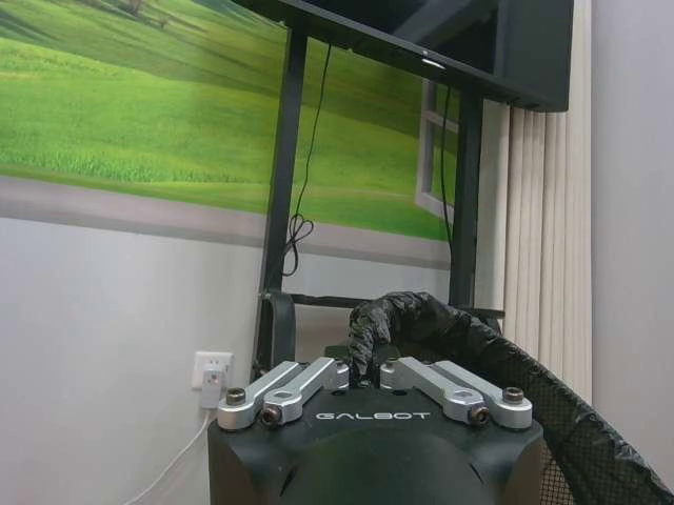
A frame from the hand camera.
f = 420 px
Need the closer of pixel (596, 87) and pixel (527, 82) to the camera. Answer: pixel (527, 82)
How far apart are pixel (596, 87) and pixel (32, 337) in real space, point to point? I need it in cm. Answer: 167.6
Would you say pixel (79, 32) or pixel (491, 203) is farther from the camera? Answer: pixel (491, 203)
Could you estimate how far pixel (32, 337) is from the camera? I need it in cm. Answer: 83.7
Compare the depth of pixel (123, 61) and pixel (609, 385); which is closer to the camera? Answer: pixel (123, 61)
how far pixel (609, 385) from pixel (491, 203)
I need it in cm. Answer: 63.4
